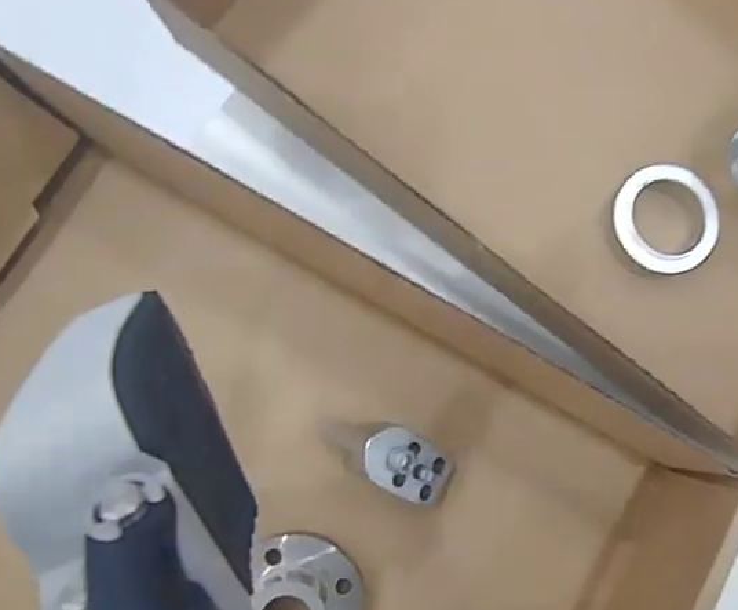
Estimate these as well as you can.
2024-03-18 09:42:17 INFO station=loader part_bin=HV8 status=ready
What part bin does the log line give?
HV8
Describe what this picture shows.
A gripper with a dark pad reaches over open cardboard boxes holding a few silver metal parts, including a ring, a flanged disc and a small block with holes.
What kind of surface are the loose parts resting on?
They are resting on a plain tan surface that looks like the bottom of cardboard boxes.
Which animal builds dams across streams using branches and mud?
The beaver
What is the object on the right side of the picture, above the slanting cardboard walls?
A shiny silver metal ring
How far away does the point at (x=537, y=117) sit from the point where this was shot (cm)? A rough figure will do. Tell me briefly.
Around 28 cm.
